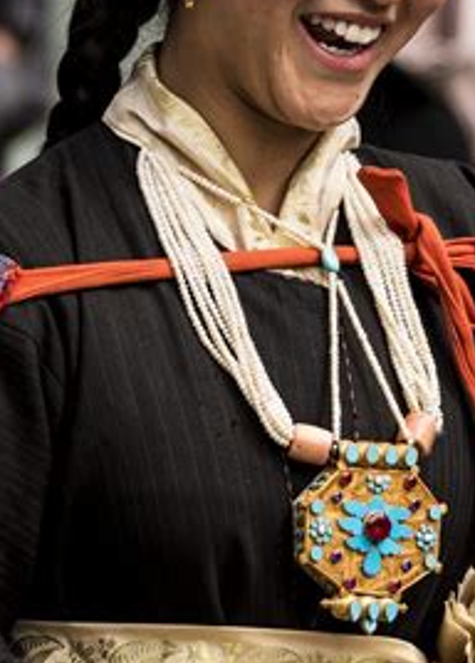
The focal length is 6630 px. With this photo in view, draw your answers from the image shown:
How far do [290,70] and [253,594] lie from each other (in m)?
0.39

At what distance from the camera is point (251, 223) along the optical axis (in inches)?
192

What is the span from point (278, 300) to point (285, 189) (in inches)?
6.3

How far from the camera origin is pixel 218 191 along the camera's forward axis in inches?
191

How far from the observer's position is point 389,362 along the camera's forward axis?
4.89 meters

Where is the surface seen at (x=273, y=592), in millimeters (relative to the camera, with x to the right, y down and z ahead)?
(25, 184, 4687)

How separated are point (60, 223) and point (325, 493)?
0.27m

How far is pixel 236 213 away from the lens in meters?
4.88

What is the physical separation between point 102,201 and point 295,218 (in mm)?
192

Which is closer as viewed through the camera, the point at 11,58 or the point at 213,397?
the point at 213,397

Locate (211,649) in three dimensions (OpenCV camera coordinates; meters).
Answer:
(-0.02, 0.22, 4.67)

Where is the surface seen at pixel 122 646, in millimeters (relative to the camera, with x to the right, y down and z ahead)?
(-81, 221, 4662)

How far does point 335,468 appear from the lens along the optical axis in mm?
4708

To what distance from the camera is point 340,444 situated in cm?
472

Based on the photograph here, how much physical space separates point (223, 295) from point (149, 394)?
144 mm

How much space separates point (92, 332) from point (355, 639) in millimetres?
318

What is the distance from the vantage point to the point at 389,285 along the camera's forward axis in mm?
4952

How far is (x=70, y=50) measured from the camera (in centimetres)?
504

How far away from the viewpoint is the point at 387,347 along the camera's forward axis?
4902 millimetres

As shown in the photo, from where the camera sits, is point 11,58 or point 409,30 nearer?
point 409,30

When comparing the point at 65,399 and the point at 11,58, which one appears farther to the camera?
the point at 11,58
